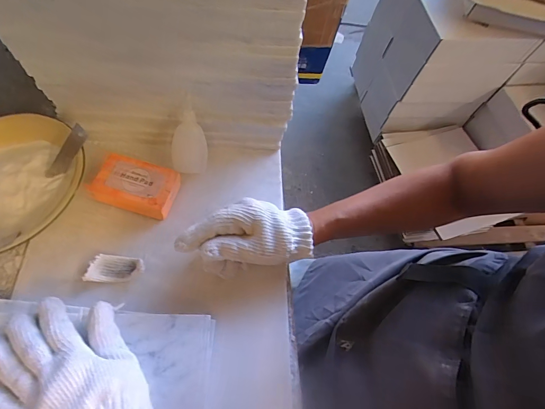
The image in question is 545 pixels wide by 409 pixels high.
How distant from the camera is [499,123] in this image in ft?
3.986

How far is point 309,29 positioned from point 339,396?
0.478 m

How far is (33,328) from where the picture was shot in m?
0.294

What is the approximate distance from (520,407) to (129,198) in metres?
0.391

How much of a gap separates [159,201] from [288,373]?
243 mm

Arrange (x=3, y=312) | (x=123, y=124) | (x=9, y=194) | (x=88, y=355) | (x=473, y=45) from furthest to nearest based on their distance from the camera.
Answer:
(x=473, y=45)
(x=123, y=124)
(x=9, y=194)
(x=3, y=312)
(x=88, y=355)

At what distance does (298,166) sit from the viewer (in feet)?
4.584

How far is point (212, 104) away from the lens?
0.421m

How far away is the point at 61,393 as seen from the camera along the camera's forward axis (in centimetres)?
25.5

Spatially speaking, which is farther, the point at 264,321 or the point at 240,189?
the point at 240,189

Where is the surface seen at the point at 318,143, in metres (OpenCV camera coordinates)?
(0.189, -0.264, 1.442)

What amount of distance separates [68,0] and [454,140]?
4.128ft

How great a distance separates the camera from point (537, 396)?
20.9 centimetres

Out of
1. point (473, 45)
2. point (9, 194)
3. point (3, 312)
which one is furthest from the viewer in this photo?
point (473, 45)

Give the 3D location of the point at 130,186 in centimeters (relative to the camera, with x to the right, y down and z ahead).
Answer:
(-17.5, -2.2, 38.9)

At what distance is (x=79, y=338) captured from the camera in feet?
0.956

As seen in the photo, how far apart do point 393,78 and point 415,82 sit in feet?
0.786

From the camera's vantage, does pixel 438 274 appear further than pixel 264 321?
Yes

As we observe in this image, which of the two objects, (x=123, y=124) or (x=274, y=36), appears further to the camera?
(x=123, y=124)

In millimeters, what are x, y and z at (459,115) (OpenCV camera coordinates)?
(651, -315, 1226)

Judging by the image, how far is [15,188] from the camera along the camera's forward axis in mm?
374

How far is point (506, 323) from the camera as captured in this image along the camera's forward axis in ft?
0.836

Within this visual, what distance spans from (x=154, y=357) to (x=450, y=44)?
3.531ft
